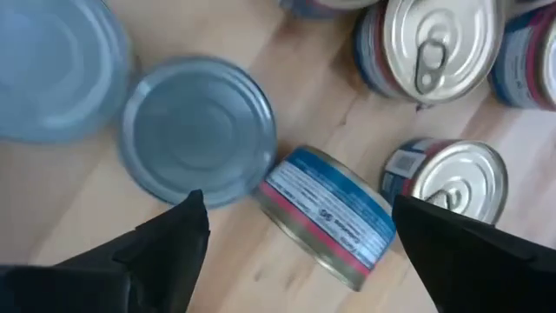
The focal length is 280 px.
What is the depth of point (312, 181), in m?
0.14
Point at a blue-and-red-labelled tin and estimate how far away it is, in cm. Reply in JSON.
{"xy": [323, 204], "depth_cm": 13.7}
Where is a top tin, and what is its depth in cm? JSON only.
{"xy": [197, 131], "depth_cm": 14.7}
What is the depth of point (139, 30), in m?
0.16
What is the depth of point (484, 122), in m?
0.24
